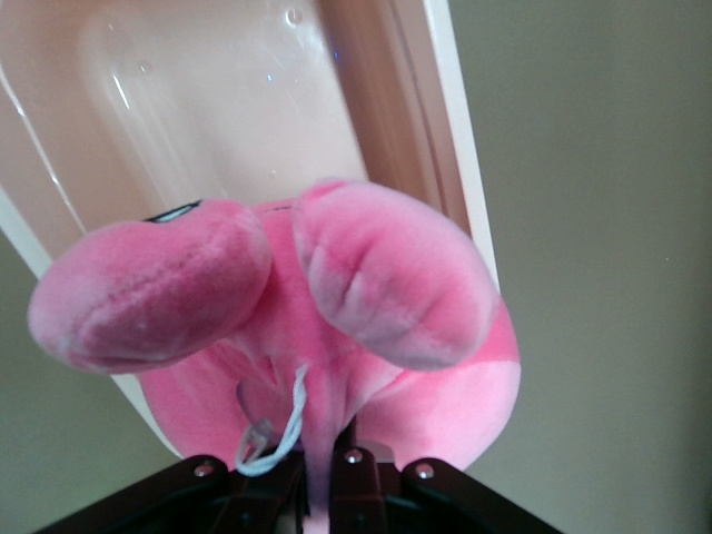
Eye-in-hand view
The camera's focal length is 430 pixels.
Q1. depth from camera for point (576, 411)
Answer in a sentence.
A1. The z-distance from the camera to point (576, 411) is 54.7 cm.

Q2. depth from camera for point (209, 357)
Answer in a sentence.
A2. The z-distance from the camera to point (209, 357) is 13.6 cm.

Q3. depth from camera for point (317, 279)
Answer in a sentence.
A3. The z-distance from the camera to point (317, 279) is 12.4 cm.

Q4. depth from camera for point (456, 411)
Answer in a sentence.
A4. The z-distance from the camera to point (456, 411) is 15.1 cm.

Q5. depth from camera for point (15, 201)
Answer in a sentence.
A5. The z-distance from the camera to point (15, 201) is 31.3 cm.

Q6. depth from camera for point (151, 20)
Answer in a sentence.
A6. The z-distance from the camera to point (151, 20) is 29.9 cm.

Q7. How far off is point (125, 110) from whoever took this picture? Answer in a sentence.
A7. The z-distance from the camera to point (125, 110) is 31.9 cm.

